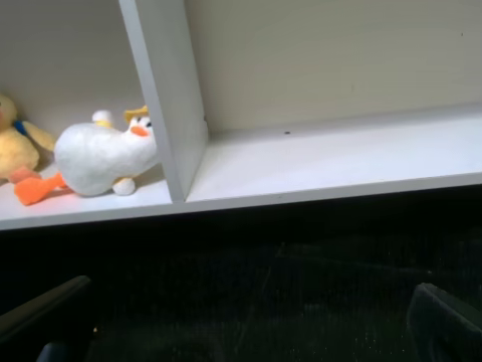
[request] As the camera sees it, are both 'the gripper isn't right of the white duck plush seen at (104, 156)' and 'the white duck plush seen at (104, 156) isn't left of the gripper' true?
[reply] No
[request] Turn the photo upside down with a half-turn. Is the white duck plush seen at (104, 156) then to the right or left of the yellow duck plush seen at (1, 145)?
[reply] Left
[request] Is the yellow duck plush seen at (1, 145) lost if only the right half of the frame is kept?
[reply] Yes
